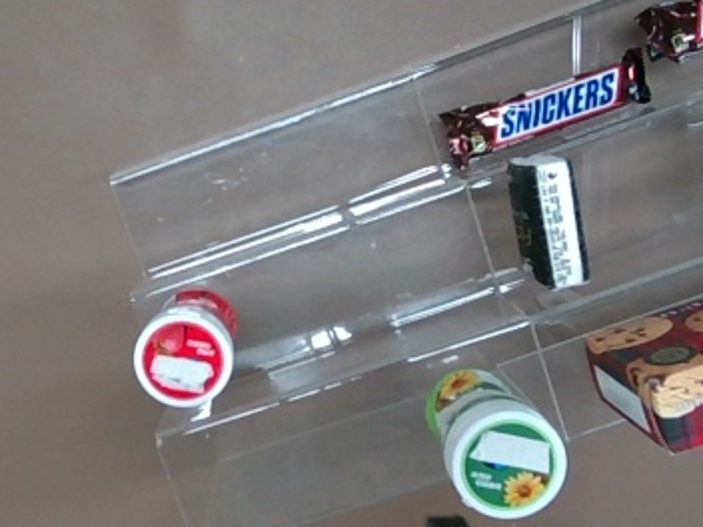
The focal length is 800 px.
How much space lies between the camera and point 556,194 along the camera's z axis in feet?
1.46

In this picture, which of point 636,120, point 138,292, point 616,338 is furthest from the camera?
point 138,292

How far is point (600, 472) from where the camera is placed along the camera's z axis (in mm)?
613

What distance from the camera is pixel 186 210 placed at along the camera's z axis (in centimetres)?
56.6

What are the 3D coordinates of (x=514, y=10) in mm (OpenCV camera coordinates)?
(111, -174, 562)

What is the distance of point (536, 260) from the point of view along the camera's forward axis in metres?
0.47

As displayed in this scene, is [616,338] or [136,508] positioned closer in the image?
[616,338]

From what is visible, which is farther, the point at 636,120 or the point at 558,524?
the point at 558,524

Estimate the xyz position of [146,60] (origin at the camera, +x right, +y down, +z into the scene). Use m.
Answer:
(-0.146, -0.145, 0.552)

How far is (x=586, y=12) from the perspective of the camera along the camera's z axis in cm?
56.3

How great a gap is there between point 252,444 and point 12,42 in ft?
1.10

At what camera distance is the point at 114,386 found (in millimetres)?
586

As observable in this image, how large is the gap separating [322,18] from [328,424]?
28.2 cm

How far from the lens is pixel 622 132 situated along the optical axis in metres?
0.57

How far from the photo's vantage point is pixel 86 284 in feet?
1.88

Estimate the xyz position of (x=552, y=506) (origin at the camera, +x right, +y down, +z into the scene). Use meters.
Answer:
(0.148, 0.181, 0.618)

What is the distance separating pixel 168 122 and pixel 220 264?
0.11 m

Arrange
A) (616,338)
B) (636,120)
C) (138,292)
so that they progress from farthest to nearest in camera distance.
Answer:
1. (138,292)
2. (636,120)
3. (616,338)

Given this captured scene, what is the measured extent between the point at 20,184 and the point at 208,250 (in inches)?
5.83

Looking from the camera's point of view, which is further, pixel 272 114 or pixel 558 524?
pixel 558 524

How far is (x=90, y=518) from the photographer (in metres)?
0.60

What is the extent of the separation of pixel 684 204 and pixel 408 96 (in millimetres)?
209

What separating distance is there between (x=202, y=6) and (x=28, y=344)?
28.1 cm
